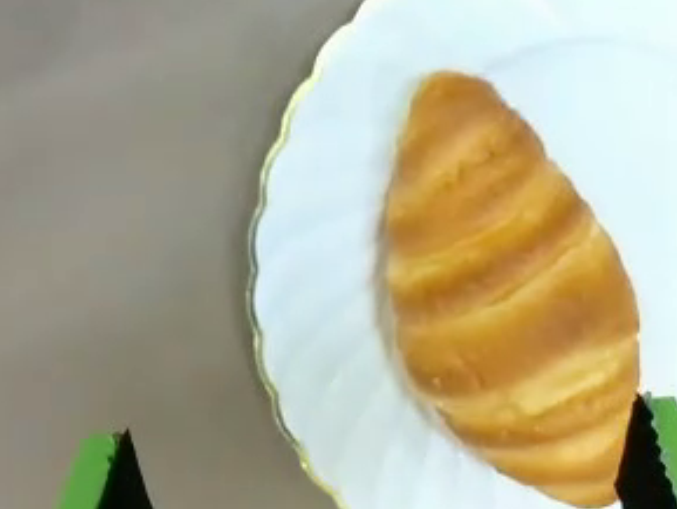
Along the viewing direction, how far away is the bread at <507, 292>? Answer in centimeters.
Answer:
The camera is 23.3 cm from the bread at <507, 292>.
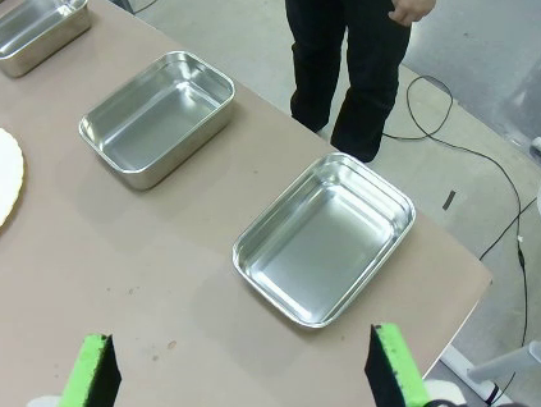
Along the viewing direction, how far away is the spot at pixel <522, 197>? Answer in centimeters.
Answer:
The camera is 160.1 cm from the spot at pixel <522, 197>.
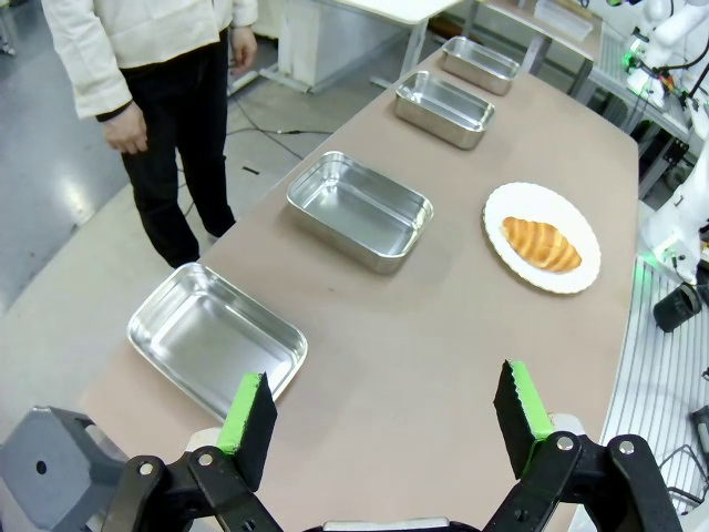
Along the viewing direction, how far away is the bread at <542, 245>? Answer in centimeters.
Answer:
The camera is 57.3 cm from the bread at <542, 245>.
